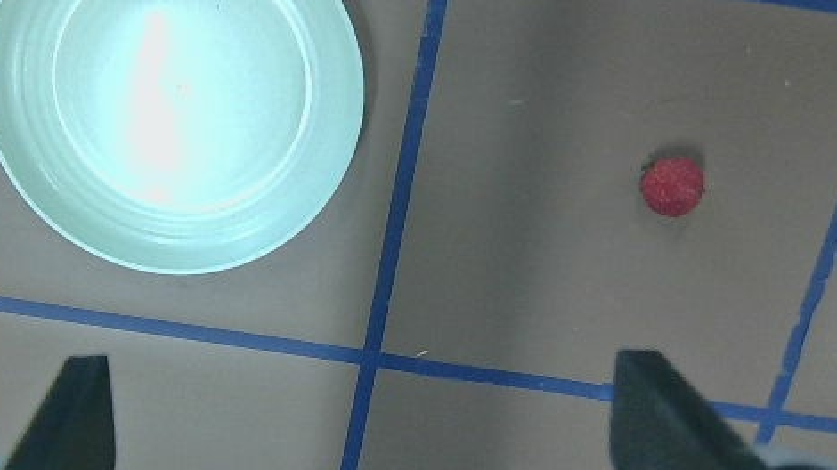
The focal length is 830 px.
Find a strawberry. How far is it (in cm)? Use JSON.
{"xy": [672, 184], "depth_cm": 42.8}
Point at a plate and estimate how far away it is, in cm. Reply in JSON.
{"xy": [173, 59], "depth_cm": 44.0}
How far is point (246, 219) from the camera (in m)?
0.454
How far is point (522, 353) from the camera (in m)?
0.486
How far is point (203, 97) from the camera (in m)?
0.445
